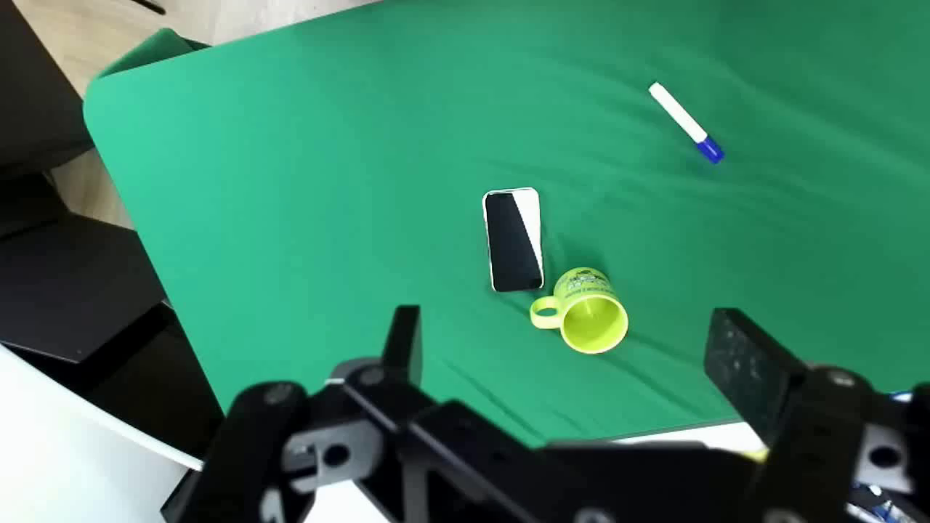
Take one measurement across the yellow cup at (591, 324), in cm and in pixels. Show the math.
Actual size: about 11.5 cm
Edges: (555, 285), (613, 347)
Size in pixels = sqrt((613 - 555)^2 + (347 - 285)^2) = 85 px
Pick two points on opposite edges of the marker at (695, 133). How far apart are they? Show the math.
Actual size: about 13.2 cm
Edges: (651, 85), (720, 160)
Size in pixels = sqrt((720 - 651)^2 + (160 - 85)^2) = 102 px
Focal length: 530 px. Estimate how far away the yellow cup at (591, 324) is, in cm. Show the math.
Distance from the camera = focal length * actual size / size in pixels = 530 * 11.5 / 85 = 71.7 cm
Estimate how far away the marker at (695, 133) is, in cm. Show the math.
Distance from the camera = focal length * actual size / size in pixels = 530 * 13.2 / 102 = 68.6 cm
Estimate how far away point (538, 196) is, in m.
0.720
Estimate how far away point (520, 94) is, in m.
0.673
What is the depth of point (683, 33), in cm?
64.0
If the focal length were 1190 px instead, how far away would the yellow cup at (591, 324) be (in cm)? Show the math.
Distance from the camera = focal length * actual size / size in pixels = 1190 * 11.5 / 85 = 161.0 cm
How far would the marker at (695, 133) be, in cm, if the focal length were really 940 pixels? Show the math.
Distance from the camera = focal length * actual size / size in pixels = 940 * 13.2 / 102 = 121.6 cm
